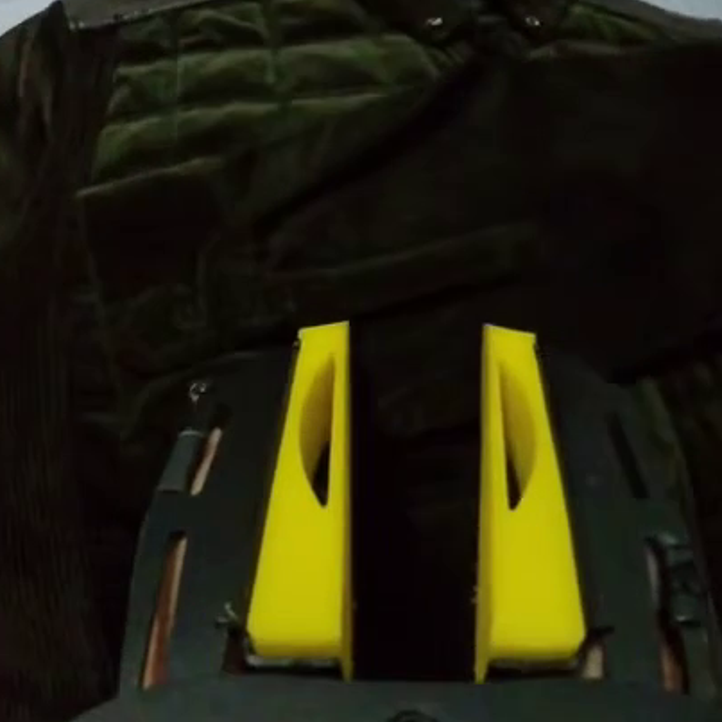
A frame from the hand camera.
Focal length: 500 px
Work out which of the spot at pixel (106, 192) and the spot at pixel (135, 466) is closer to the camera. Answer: The spot at pixel (135, 466).
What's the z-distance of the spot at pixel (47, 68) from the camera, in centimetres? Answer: ~20.3 cm.
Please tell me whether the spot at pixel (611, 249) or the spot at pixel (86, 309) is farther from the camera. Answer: The spot at pixel (611, 249).
